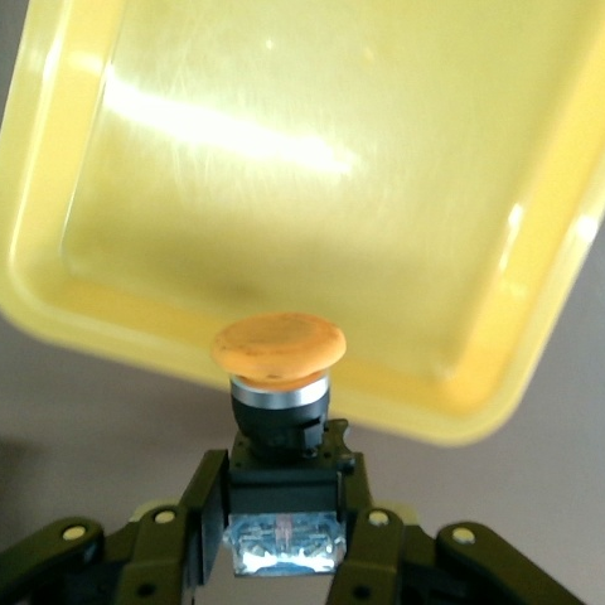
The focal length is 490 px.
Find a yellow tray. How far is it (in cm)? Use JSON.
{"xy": [64, 189], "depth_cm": 21.7}
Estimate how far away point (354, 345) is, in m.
0.265
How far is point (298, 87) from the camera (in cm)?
22.9
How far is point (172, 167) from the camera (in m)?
0.228
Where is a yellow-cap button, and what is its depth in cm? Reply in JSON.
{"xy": [279, 417], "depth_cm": 14.1}
